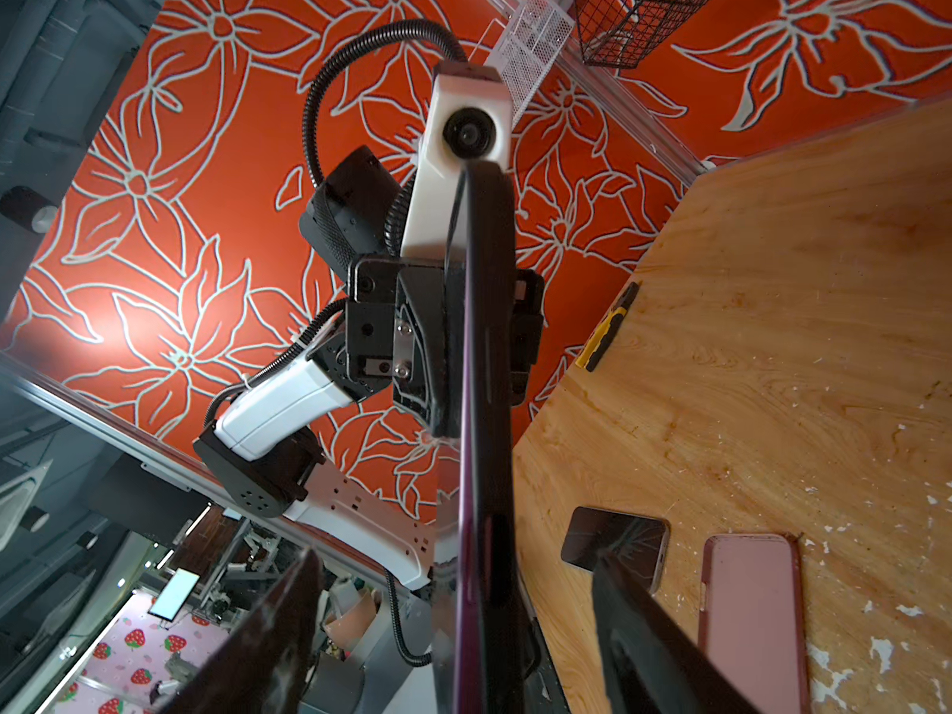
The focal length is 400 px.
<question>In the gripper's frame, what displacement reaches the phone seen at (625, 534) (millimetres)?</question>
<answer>right by 200 / down by 304 / forward by 258</answer>
